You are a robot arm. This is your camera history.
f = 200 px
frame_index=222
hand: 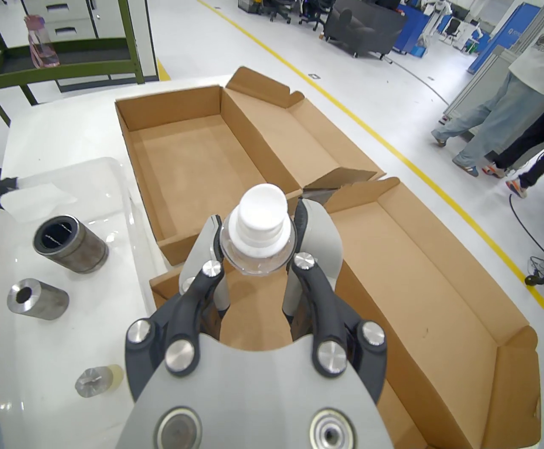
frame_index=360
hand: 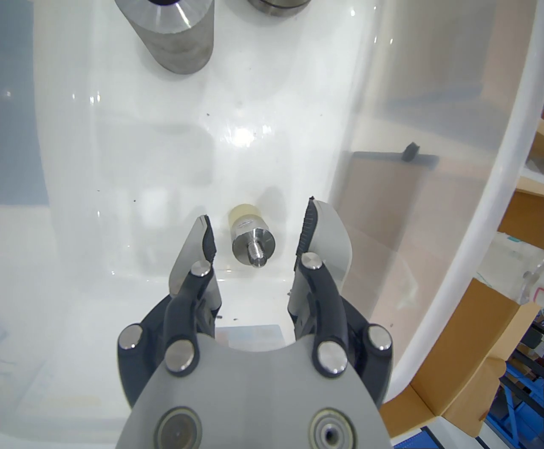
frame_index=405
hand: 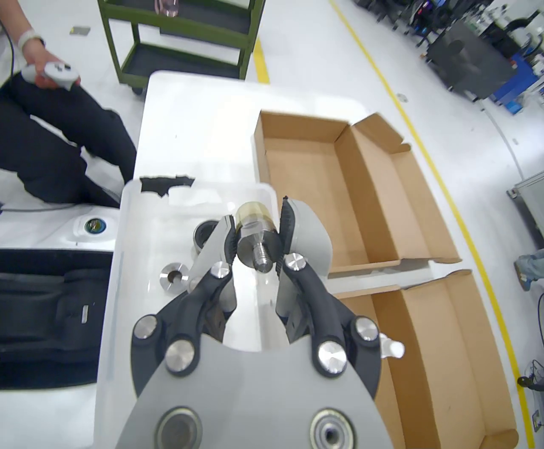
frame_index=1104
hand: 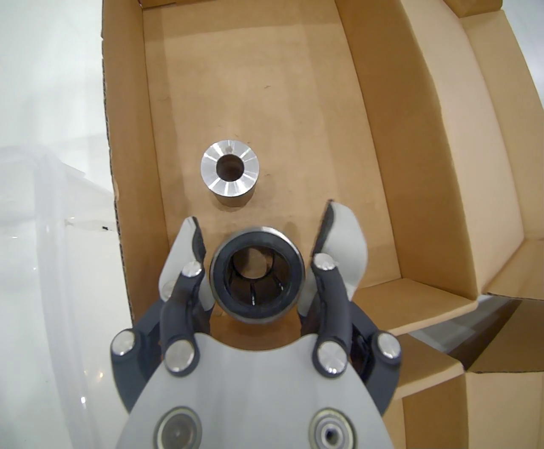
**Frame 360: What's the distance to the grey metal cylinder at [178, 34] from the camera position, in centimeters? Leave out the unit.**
7.5

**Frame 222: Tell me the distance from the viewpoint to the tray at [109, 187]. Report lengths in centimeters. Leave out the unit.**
27.5

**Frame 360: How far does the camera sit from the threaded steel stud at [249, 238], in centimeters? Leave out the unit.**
11.3

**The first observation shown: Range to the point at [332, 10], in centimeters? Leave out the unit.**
250.0

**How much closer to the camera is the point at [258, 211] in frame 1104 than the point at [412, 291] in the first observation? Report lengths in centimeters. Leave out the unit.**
8.7

